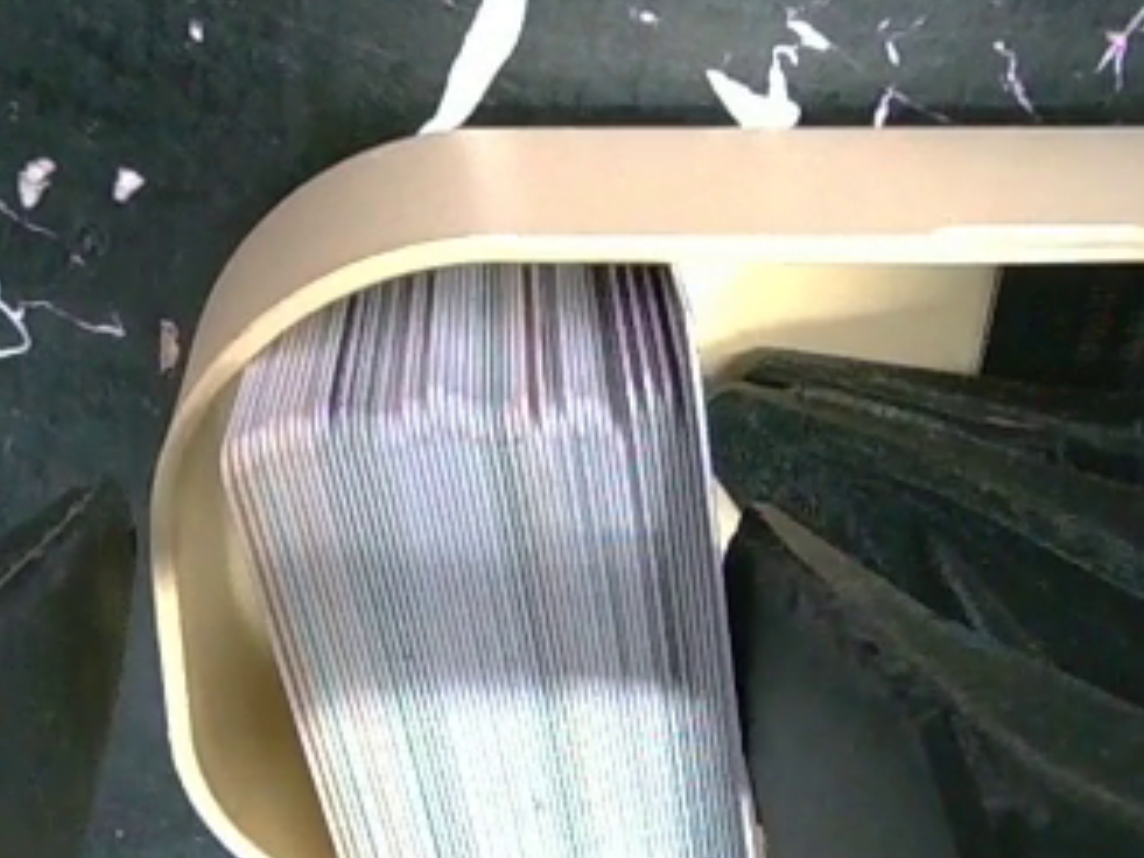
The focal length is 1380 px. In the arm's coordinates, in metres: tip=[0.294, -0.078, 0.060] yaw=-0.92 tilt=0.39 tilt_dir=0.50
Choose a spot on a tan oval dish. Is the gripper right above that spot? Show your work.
Tan oval dish: at (855, 243)
Where the gripper would land: (419, 524)
Offset right in the picture ≈ 0.043 m
Offset up in the picture ≈ 0.032 m
Picture right, in the arm's axes = (cos(yaw), sin(yaw)) = (cos(-0.92), sin(-0.92)) = (0.606, -0.796)
Picture up, in the arm's axes = (-sin(yaw), cos(yaw)) = (0.796, 0.606)
Move = offset right × picture right + offset up × picture up = 0.043 × (0.606, -0.796) + 0.032 × (0.796, 0.606) = (0.052, -0.015) m
New position = tip + move = (0.294, -0.078) + (0.052, -0.015) = (0.346, -0.093) m
Distance to move = √(0.052² + (-0.015)²) = 0.054 m
Lined up (within 0.02 m)? 0.054 ≥ 0.02, so no
